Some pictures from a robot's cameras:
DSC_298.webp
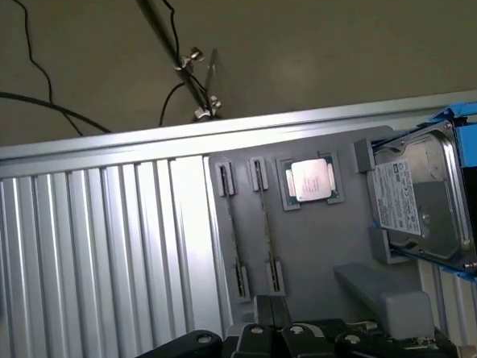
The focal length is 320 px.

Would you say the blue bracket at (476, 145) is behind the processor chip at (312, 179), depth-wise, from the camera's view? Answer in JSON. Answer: {"answer": false}
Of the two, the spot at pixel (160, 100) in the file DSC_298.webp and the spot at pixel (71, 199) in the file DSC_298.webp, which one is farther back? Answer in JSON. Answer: {"answer": "spot at pixel (160, 100) in the file DSC_298.webp"}
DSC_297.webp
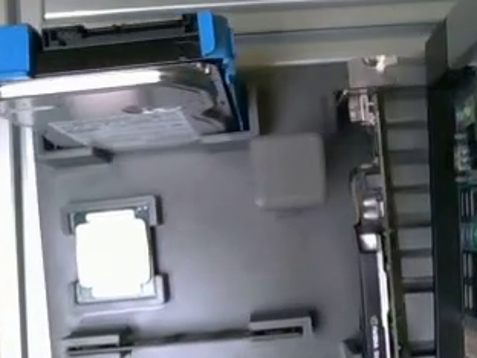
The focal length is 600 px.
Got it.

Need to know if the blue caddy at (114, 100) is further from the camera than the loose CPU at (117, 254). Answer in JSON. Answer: {"answer": false}
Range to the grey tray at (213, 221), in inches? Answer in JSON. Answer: {"answer_in": 14.3}
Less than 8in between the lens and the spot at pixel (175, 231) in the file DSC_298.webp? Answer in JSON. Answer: {"answer": false}
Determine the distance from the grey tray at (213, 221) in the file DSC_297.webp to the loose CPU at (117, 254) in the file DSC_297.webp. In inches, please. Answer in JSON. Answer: {"answer_in": 2.4}
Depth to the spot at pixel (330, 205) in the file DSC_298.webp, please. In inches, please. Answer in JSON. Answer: {"answer_in": 13.5}
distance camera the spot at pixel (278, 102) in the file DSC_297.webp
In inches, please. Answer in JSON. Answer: {"answer_in": 14.7}
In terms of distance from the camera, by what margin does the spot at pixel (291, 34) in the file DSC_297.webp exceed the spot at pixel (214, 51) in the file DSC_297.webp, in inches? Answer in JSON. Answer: {"answer_in": 6.5}
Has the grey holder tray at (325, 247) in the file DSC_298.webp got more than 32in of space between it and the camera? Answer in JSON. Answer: {"answer": false}
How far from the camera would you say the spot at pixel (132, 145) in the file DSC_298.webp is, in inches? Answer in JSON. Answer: {"answer_in": 14.5}
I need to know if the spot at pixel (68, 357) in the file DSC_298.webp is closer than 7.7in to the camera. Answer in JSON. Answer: {"answer": false}
